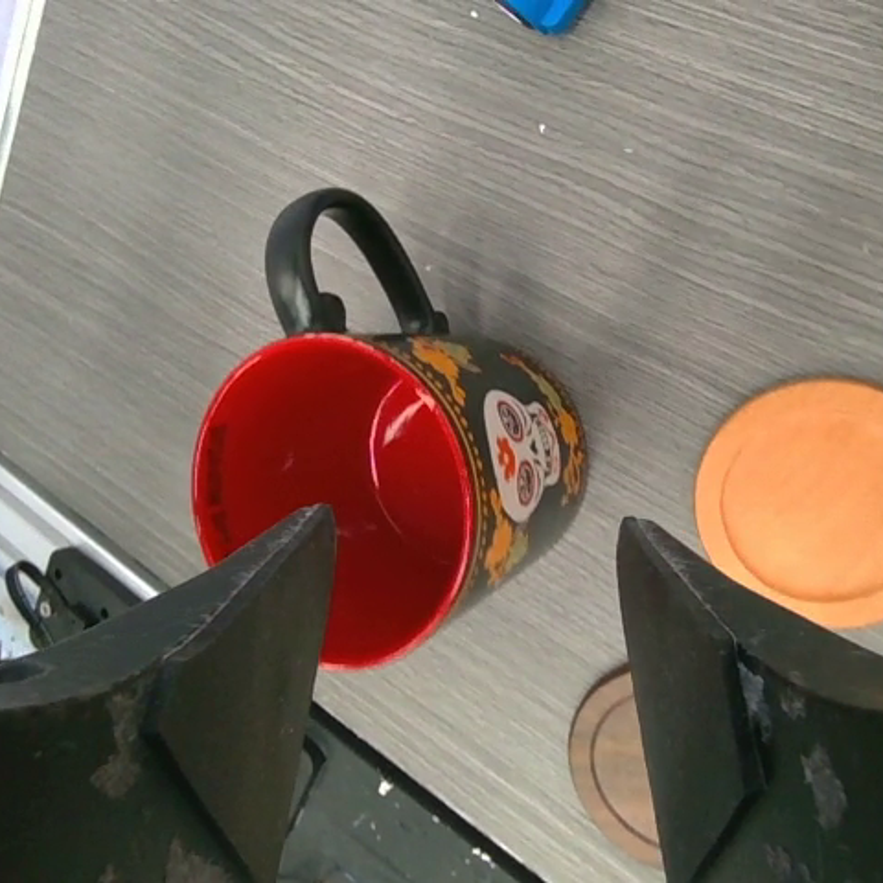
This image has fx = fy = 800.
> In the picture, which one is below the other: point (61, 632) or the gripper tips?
point (61, 632)
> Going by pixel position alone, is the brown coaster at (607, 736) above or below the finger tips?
below
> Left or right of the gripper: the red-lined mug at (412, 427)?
left
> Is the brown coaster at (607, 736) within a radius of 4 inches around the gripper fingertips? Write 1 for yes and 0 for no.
0
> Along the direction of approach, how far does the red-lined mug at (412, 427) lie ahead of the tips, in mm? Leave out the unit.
130
